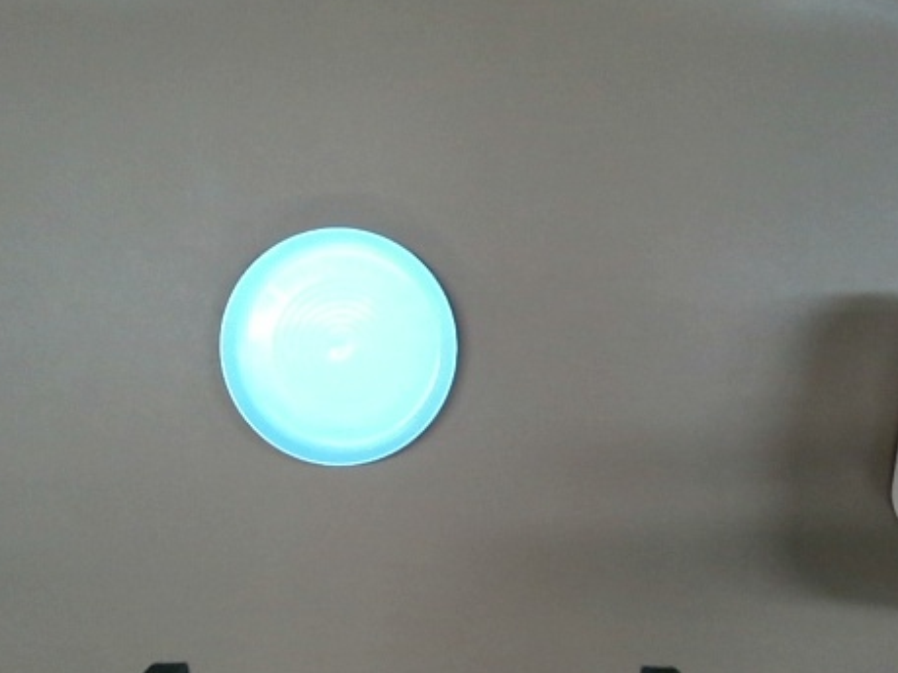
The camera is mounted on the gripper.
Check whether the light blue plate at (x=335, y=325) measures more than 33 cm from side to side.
no
